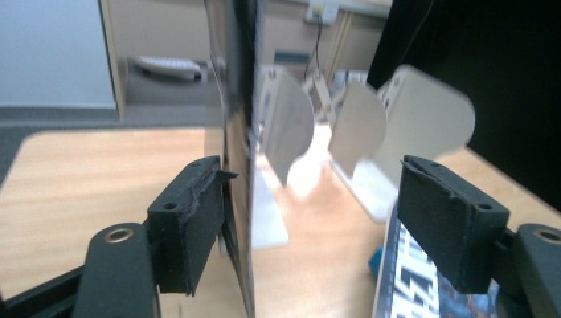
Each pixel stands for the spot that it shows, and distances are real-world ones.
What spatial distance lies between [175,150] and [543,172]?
53.92 inches

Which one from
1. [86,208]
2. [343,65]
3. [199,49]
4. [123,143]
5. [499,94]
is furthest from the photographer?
[343,65]

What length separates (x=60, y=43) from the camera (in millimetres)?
1210

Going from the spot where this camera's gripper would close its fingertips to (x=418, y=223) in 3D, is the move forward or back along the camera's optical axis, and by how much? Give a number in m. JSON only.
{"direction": "back", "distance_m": 0.026}

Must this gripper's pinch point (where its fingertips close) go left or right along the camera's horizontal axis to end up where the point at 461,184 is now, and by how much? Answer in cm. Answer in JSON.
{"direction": "right", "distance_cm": 3.9}

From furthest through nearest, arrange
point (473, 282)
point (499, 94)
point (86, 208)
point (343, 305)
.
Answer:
point (499, 94), point (86, 208), point (343, 305), point (473, 282)

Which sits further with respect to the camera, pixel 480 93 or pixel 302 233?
pixel 480 93

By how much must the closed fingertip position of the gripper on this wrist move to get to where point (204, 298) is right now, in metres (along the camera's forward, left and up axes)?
(0.158, 0.082, -0.125)

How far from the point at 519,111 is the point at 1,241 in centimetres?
157.8

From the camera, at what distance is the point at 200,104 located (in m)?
1.775

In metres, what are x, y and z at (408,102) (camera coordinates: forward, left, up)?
(0.440, -0.195, 0.087)

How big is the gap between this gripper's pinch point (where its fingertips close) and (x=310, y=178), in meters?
0.335

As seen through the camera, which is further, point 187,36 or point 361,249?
point 187,36

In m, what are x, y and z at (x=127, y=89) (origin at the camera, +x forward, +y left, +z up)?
(1.739, 0.935, 0.424)

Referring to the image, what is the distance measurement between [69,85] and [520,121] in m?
1.997

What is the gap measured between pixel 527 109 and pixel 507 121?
0.083 metres

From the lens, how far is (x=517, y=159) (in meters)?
1.194

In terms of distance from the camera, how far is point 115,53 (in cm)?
131.3

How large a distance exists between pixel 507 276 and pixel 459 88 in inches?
64.41

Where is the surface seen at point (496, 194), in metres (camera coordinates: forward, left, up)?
(0.518, -0.392, -0.064)

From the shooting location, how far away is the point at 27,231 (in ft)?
0.941

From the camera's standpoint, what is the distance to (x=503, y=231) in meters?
0.066

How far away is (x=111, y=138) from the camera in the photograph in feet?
1.392

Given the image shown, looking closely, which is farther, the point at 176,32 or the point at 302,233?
the point at 176,32

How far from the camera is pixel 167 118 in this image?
1.583 metres

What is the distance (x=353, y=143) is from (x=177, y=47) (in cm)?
127.4

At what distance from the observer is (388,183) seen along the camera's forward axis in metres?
0.472
